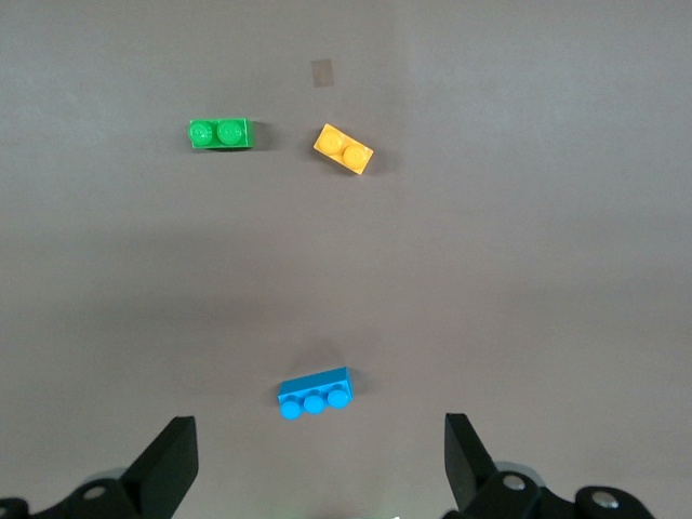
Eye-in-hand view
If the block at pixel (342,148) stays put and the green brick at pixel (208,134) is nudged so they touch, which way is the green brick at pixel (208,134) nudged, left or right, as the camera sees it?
right
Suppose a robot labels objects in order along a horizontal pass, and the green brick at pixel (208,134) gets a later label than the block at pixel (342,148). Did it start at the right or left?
right
